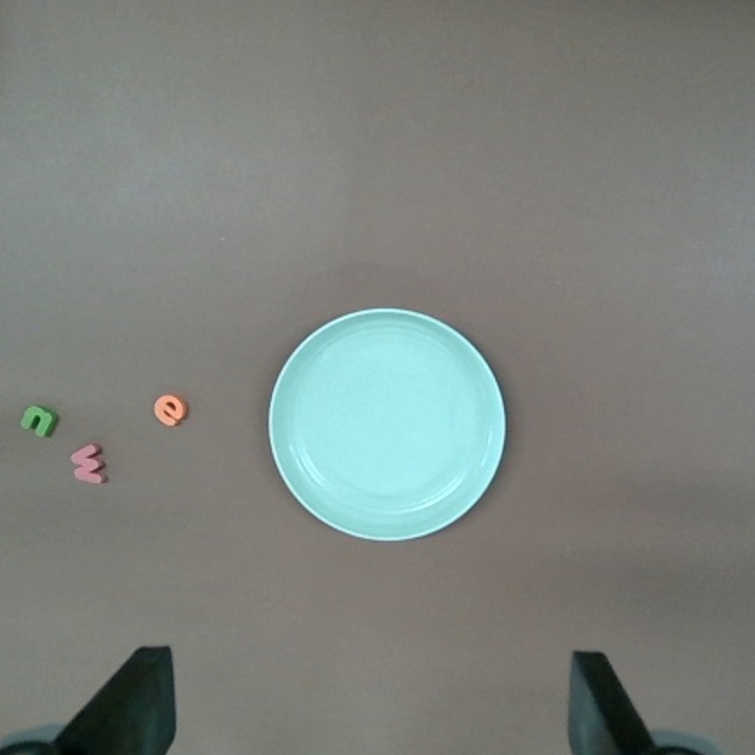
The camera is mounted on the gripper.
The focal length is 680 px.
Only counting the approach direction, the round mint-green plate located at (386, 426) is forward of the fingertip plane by 42.8 cm.
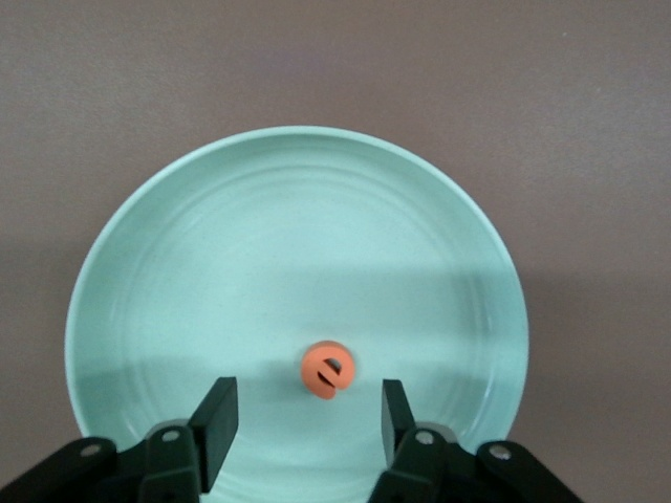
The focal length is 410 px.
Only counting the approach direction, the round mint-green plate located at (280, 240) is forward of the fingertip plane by 3.0 cm.
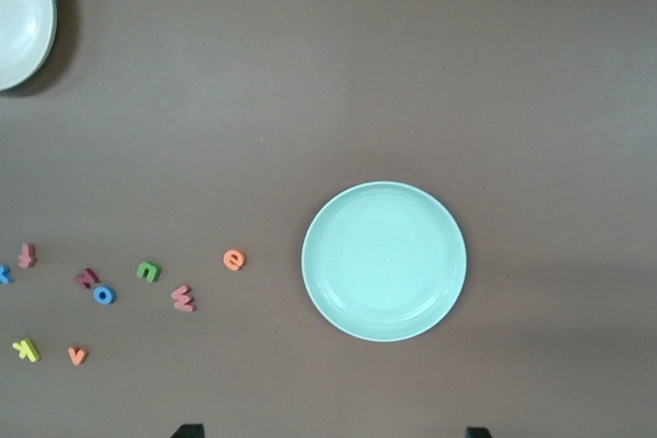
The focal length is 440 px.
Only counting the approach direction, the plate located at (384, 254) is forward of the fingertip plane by 39.5 cm.
